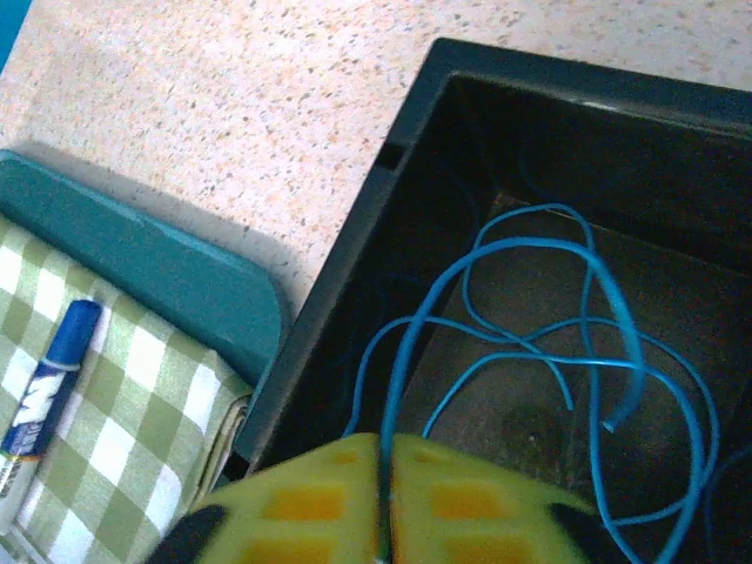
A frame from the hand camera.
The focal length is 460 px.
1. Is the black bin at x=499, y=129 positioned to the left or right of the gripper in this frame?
right
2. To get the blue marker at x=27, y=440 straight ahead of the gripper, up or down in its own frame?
down
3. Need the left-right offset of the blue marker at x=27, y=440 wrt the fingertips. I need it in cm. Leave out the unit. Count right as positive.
-18
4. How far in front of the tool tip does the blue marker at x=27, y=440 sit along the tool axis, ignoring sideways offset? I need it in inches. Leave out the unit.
4
